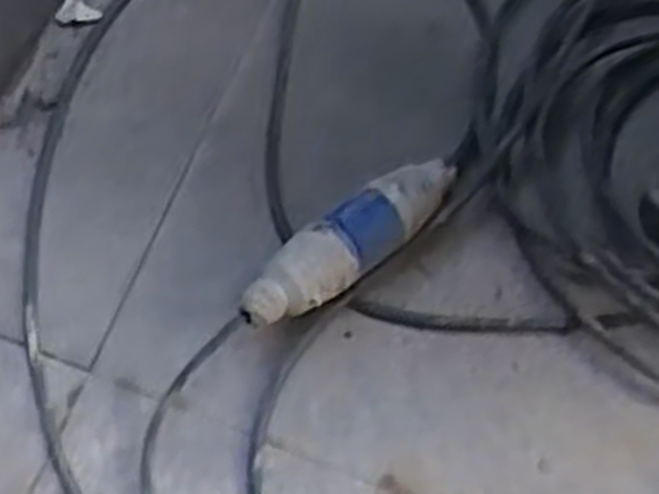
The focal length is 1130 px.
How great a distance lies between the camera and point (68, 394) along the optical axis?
0.71 m

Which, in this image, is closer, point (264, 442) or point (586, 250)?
point (264, 442)

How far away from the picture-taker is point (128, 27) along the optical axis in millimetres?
843

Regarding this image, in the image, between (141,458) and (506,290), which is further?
(506,290)

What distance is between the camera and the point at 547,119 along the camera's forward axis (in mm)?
835

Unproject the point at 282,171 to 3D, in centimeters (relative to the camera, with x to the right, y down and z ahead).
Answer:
(-3.3, -5.3, 80.7)

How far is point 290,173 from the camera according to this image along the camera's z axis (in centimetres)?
80.7

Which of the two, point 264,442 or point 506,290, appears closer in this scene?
point 264,442

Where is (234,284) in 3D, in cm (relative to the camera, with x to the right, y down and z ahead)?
(-6.3, 2.5, 74.9)

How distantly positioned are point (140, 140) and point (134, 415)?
20.8 cm

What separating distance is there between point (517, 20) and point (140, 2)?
282mm

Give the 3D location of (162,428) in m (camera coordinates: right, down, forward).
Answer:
(-0.106, 0.115, 0.708)

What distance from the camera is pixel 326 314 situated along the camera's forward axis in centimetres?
75.7

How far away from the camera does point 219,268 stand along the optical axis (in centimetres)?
75.6

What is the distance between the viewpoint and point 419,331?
29.96 inches

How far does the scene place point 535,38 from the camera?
0.87 m

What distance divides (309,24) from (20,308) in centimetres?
30.9

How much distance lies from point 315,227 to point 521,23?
0.824ft

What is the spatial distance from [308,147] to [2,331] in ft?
0.82

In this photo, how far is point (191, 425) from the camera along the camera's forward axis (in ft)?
2.34

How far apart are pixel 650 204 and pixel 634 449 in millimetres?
168
